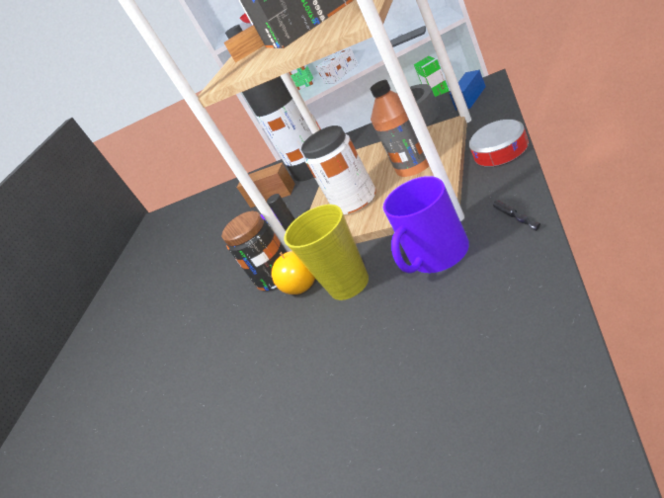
Tell me the distance from the viewpoint to the cup at pixel (x=329, y=251). A rough figure will do.
=> Approximately 0.74 m.
Tell me the distance from the viewpoint to the mug at pixel (x=427, y=228). A rough figure will do.
=> Approximately 0.71 m.
Tell me the distance from the viewpoint to the point at (x=396, y=184). A rough figure will do.
=> Approximately 0.95 m.
Tell me the distance from the viewpoint to the jar at pixel (x=338, y=169). A rough figure will do.
=> Approximately 0.89 m.
Tell me the distance from the viewpoint to the point at (x=382, y=41). A rough figure will do.
=> Approximately 0.67 m.
Tell me the distance from the viewpoint to the point at (x=370, y=222). A rough figure will do.
=> Approximately 0.89 m.
